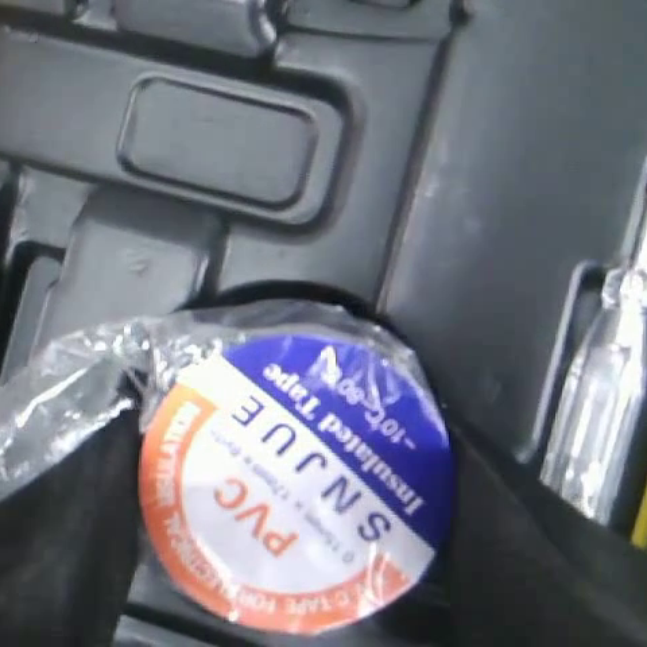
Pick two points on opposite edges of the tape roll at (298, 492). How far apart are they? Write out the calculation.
True size ≈ 4.4 cm
Opposite edges: (140, 472), (451, 494)
Size in pixels = √((451 − 140)² + (494 − 472)²) = 312 px
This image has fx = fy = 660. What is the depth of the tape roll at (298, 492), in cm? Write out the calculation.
Distance = focal length × true size ÷ size in pixels = 660 × 4.4 ÷ 312 = 9.3 cm
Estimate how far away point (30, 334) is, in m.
0.13
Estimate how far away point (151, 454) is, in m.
0.10
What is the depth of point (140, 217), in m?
0.12
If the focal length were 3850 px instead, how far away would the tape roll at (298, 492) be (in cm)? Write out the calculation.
Distance = focal length × true size ÷ size in pixels = 3850 × 4.4 ÷ 312 = 54.3 cm
